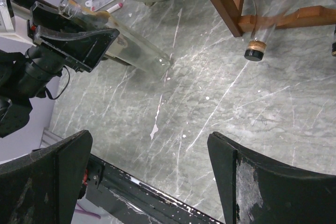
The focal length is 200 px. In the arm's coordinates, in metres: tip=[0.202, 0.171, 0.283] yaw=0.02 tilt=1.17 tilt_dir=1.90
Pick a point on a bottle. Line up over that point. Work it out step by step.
Bottle: at (137, 46)
Where the gripper would land: (242, 145)
Gap right in the picture ~ -0.167 m
Gap up in the picture ~ 0.203 m
Picture right, in the arm's axes = (cos(yaw), sin(yaw)) = (cos(0.02), sin(0.02)) = (1.000, 0.020)
Picture up, in the arm's axes = (-sin(yaw), cos(yaw)) = (-0.020, 1.000)
Move = gap right * picture right + gap up * picture up = -0.167 * (1.000, 0.020) + 0.203 * (-0.020, 1.000) = (-0.171, 0.200) m
Goal = tip + move = (0.202, 0.171) + (-0.171, 0.200) = (0.031, 0.371) m
Distance to move = sqrt((-0.171)**2 + 0.200**2) = 0.263 m
Lined up to begin with (within 0.02 m)? 0.263 >= 0.02, so no
